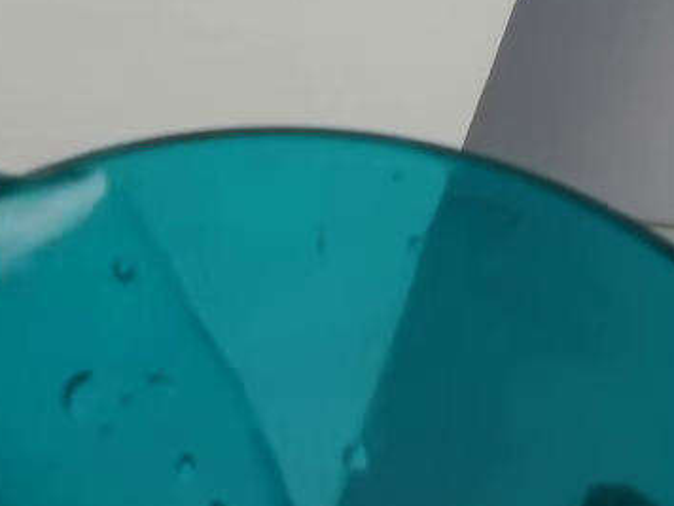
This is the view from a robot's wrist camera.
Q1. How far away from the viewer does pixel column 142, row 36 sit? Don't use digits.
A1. twelve inches

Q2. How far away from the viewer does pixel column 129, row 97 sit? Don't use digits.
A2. twelve inches

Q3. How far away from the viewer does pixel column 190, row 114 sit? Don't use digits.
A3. thirteen inches

